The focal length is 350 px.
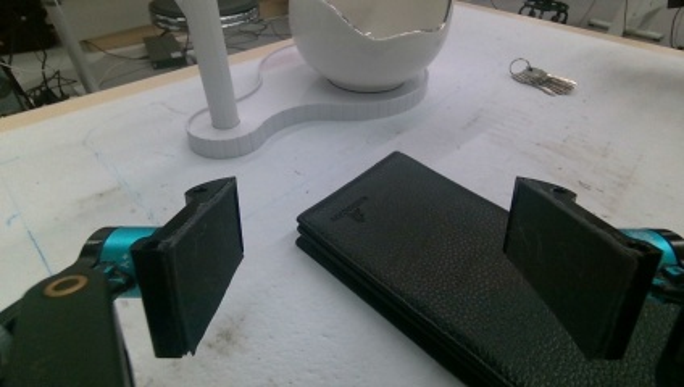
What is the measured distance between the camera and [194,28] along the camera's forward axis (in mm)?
217

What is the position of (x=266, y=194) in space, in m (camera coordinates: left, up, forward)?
(0.049, 0.000, 0.227)

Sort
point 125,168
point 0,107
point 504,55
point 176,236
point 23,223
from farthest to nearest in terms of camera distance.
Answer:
point 0,107 → point 504,55 → point 125,168 → point 23,223 → point 176,236

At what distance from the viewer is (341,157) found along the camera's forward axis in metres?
0.260

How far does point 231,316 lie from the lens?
0.163 metres

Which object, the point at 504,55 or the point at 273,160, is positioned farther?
the point at 504,55

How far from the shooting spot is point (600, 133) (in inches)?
11.74

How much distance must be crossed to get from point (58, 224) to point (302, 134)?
0.169 m

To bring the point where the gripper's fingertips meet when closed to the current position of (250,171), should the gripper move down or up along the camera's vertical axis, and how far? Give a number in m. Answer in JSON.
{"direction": "up", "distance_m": 0.023}

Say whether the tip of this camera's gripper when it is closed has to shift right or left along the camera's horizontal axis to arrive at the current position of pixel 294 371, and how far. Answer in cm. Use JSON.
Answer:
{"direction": "left", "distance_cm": 3.0}

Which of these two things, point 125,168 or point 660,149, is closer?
point 125,168

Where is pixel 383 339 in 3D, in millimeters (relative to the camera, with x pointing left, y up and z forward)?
(-18, -66, 157)

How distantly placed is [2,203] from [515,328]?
29.4 cm

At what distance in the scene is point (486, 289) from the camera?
0.160 metres

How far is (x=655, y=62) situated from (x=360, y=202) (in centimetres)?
47.6

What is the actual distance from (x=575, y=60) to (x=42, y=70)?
2167 mm

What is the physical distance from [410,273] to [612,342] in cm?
9.8

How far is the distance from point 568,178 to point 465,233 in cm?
12.1

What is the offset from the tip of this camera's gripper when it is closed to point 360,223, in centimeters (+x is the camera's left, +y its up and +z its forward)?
(0.0, -0.8, 7.4)

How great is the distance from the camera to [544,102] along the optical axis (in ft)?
1.109

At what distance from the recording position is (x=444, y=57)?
421 mm

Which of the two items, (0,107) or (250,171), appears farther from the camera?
(0,107)

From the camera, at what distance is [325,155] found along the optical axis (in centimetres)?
26.1

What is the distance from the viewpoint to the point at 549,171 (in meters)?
0.254

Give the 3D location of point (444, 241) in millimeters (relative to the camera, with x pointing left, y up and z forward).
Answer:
(-53, -24, 180)

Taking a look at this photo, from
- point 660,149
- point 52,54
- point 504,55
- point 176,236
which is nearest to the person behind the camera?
point 176,236

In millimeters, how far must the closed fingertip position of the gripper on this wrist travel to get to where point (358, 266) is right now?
60
